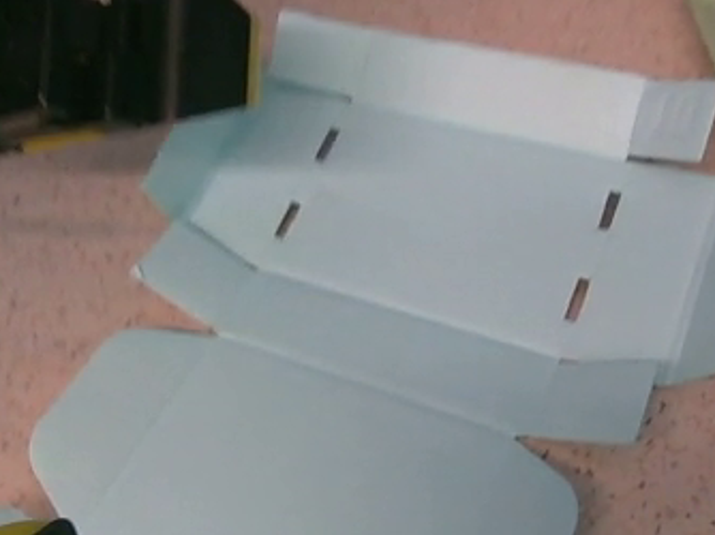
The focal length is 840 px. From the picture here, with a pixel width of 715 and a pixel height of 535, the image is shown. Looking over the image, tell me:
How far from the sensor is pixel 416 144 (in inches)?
17.04

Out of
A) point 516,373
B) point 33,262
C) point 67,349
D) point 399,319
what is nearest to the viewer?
point 516,373

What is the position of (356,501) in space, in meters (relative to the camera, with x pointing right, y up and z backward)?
(0.000, -0.087, -0.316)

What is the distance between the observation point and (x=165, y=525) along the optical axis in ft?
1.066

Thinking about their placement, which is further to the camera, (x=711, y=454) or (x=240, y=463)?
(x=240, y=463)

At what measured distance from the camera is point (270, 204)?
0.429 meters

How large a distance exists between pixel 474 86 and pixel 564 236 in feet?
0.303

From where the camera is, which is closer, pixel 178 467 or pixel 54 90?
pixel 54 90

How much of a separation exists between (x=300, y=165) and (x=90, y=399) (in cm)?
15.4

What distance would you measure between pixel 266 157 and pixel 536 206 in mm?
148

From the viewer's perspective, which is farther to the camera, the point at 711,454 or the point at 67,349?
the point at 67,349

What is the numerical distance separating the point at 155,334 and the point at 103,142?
150mm

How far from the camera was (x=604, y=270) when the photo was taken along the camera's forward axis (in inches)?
14.16

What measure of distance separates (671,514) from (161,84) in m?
0.234

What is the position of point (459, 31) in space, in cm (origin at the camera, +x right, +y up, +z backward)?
(6.1, 14.2, -49.8)

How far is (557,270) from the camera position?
365 millimetres

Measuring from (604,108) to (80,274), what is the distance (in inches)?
10.35

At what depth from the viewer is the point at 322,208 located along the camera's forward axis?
42.0 centimetres

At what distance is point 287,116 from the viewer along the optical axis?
45.8 centimetres

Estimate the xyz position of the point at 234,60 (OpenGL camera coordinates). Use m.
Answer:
(-0.045, 0.076, -0.314)

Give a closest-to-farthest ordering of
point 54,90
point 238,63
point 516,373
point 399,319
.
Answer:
point 54,90 → point 238,63 → point 516,373 → point 399,319

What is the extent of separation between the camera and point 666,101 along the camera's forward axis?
359 mm

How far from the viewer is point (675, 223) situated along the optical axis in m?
0.365
